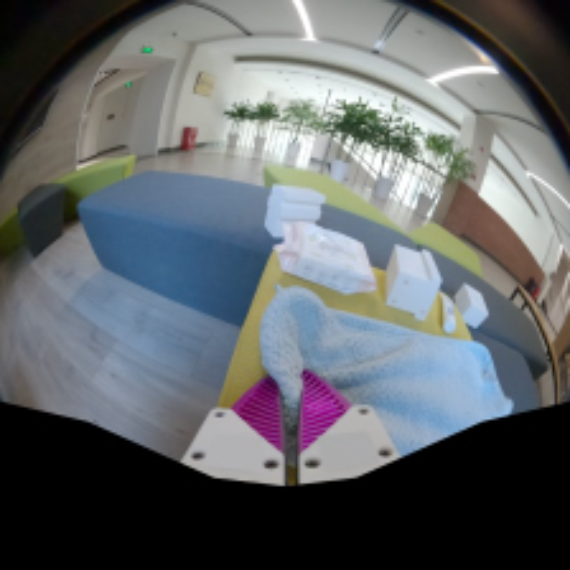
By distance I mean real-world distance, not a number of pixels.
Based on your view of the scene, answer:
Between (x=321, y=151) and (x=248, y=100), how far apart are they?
8.791ft

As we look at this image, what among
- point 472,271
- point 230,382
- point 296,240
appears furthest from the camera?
point 472,271

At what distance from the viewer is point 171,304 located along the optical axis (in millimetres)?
752

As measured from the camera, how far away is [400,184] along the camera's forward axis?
3.976m

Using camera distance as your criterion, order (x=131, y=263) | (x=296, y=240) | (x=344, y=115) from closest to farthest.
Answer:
(x=296, y=240) < (x=131, y=263) < (x=344, y=115)

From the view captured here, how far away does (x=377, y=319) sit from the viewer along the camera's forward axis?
0.294 meters

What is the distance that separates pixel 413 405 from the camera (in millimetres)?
165

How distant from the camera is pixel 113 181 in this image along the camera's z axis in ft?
3.606

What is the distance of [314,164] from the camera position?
16.645ft

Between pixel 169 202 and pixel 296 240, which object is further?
pixel 169 202

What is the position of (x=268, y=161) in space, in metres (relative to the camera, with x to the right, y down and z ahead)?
(-0.357, -2.587, 4.179)

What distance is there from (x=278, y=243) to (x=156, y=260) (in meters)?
0.400

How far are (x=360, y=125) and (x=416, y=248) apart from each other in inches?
133.12

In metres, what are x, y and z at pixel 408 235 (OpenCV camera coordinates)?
(0.550, -0.220, 0.871)

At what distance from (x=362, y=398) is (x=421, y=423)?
0.077m

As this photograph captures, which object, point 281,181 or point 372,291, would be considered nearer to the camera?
point 372,291

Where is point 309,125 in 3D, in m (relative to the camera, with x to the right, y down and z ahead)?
(0.617, -4.124, 4.689)

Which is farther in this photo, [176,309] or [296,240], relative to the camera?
[176,309]

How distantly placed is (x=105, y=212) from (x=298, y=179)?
3.178 ft

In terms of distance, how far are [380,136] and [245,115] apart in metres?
3.857

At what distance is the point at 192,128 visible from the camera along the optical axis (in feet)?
12.132

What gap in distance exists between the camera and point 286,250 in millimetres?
306

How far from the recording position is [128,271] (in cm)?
70.6
